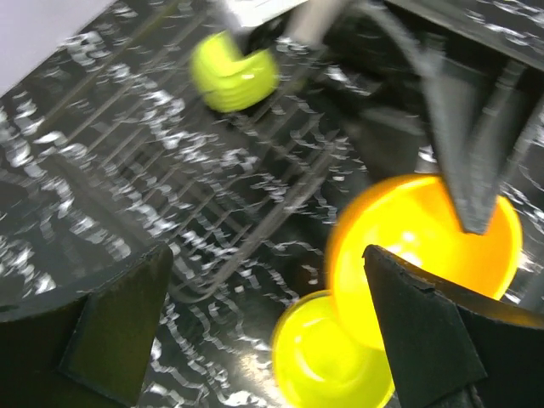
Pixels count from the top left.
L/R of the glossy orange round plastic bowl at pixel (405, 214) w.r.t. gripper:
Right
gripper tip distance to the yellow-green round plastic bowl at pixel (233, 81):
30.8 cm
